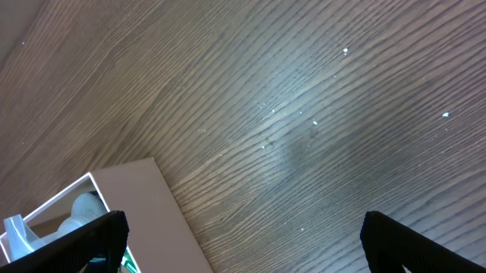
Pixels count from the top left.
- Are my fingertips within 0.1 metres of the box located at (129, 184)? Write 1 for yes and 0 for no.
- 0
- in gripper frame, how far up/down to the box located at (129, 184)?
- 0.105 metres down
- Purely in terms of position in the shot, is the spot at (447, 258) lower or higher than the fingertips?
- lower
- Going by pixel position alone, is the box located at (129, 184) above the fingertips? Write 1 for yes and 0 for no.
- 1
